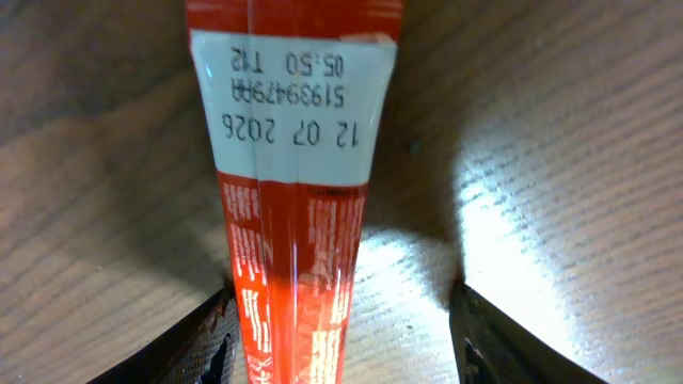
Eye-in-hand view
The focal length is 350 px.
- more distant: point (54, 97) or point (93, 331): point (93, 331)
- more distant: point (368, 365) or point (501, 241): point (368, 365)
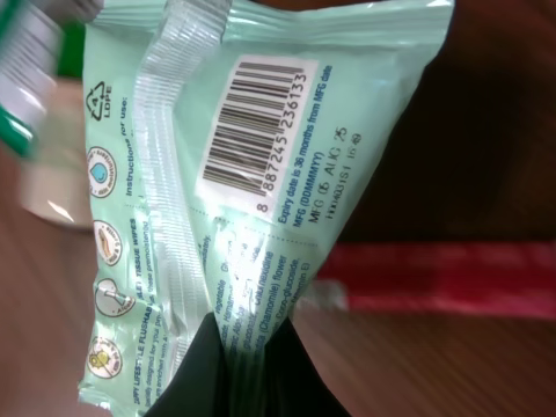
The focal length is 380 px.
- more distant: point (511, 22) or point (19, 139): point (19, 139)
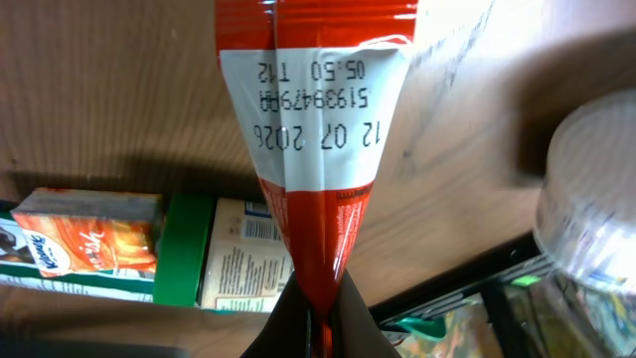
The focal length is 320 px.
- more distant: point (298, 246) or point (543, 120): point (543, 120)
